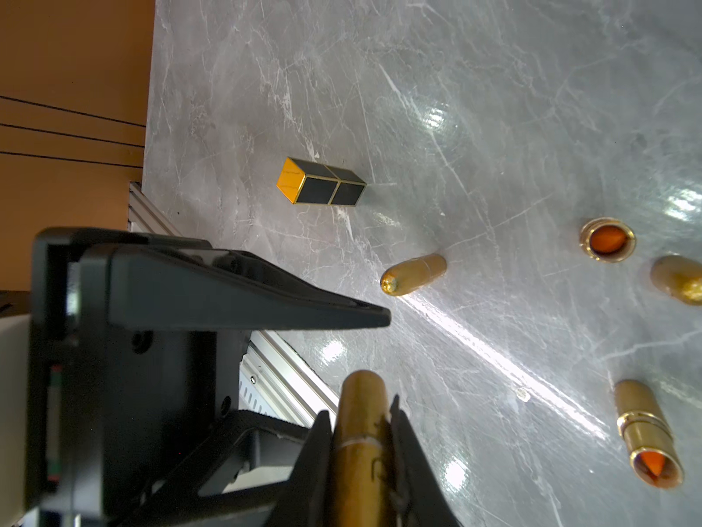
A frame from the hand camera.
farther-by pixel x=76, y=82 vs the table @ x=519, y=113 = 27 centimetres
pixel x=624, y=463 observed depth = 17 centimetres
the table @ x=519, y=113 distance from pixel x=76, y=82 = 60 centimetres
